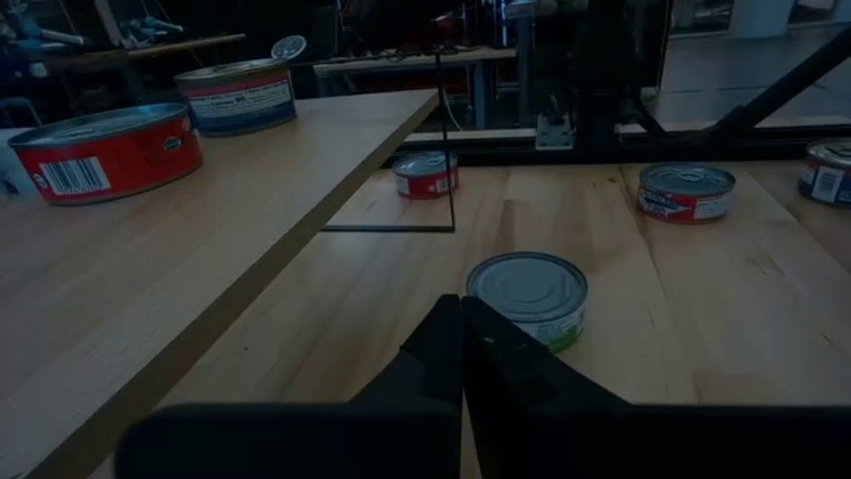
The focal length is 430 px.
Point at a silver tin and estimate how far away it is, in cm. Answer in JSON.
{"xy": [528, 296], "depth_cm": 29.9}
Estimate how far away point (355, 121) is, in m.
0.309
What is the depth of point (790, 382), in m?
0.248
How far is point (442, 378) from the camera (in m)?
0.064
